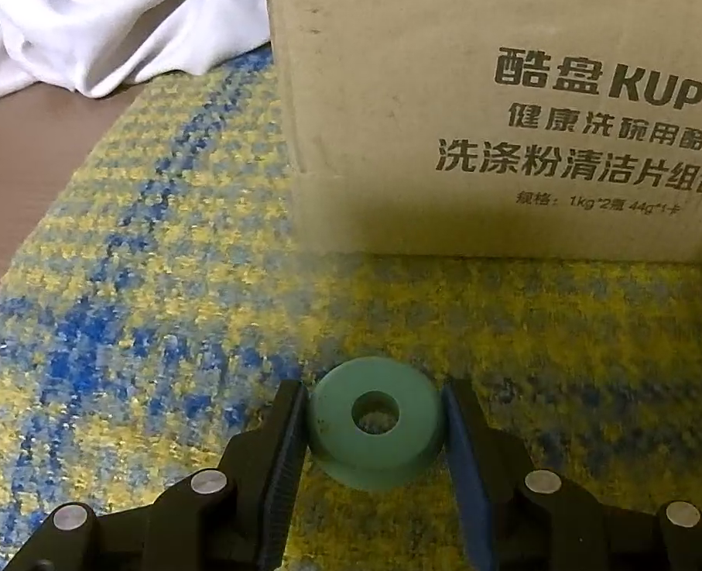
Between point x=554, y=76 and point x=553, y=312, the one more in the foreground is point x=554, y=76.
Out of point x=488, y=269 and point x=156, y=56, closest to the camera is point x=488, y=269.
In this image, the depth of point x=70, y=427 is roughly 15.6 cm.
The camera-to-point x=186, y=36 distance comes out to 33.1 cm.
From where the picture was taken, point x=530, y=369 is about 16.3 cm away.
